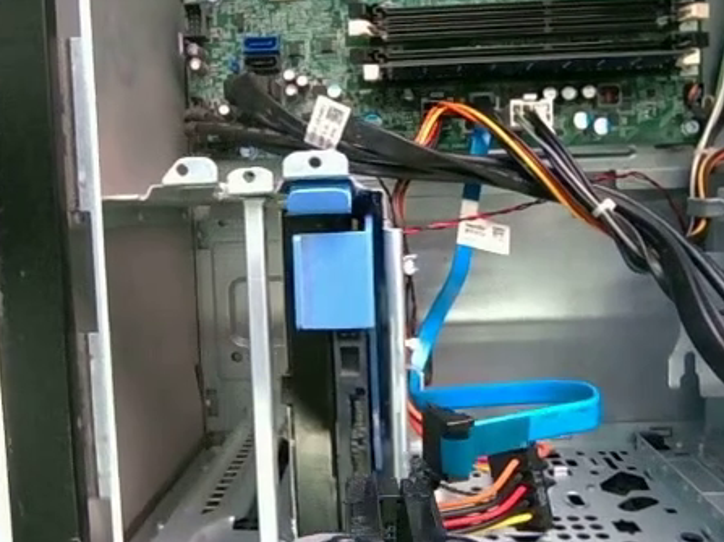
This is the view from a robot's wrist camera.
Q: How far into the scene is the disk at pixel (x=329, y=340), counting from the camera in centimetres? No need to be exact.
A: 18 centimetres.
Q: I'd like the distance from the camera to the spot at pixel (x=626, y=63). In centimetres, please. No need to be exact.
A: 28 centimetres.
Q: how far the spot at pixel (x=626, y=63) from the disk at pixel (x=329, y=340)
In centimetres, please. No need to be exact.
A: 20 centimetres.
Q: The spot at pixel (x=442, y=91) further away than the spot at pixel (x=323, y=169)?
A: Yes.
Q: Camera-to-spot at pixel (x=63, y=177) range in centimetres? No need to be exact.
A: 16 centimetres.
